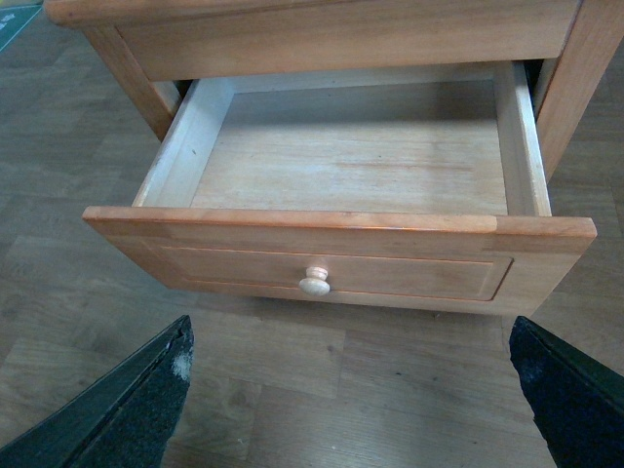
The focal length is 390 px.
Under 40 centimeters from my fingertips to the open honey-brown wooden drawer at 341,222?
Yes.
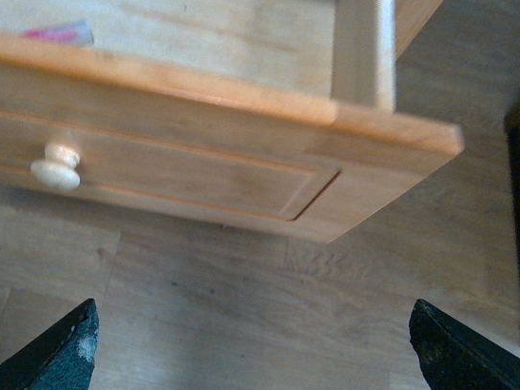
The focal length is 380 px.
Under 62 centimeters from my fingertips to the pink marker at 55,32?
Yes.
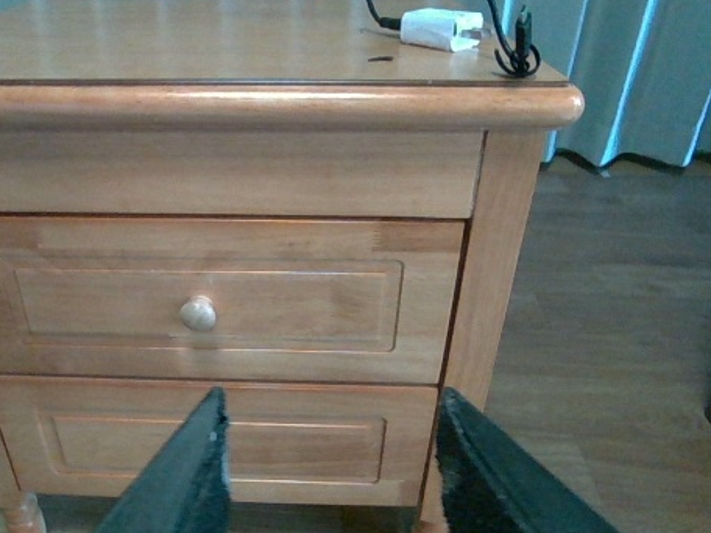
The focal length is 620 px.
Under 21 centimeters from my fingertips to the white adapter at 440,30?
No.
